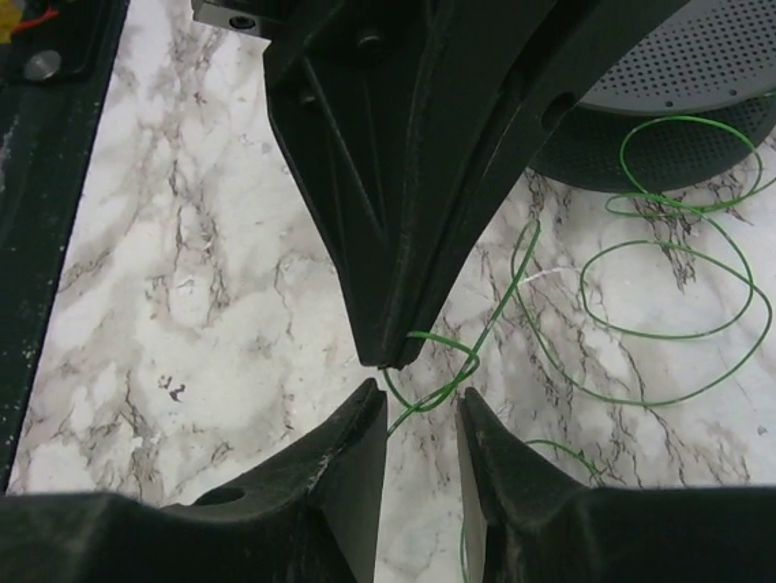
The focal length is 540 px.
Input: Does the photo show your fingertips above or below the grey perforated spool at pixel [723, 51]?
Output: The fingertips appear below the grey perforated spool at pixel [723, 51] in the photo.
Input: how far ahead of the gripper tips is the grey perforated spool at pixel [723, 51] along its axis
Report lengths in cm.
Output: 19 centimeters forward.
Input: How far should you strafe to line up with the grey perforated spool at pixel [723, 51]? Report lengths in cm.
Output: About 15 centimeters to the right.
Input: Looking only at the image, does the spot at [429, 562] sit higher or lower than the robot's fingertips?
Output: The spot at [429, 562] is lower in the image.
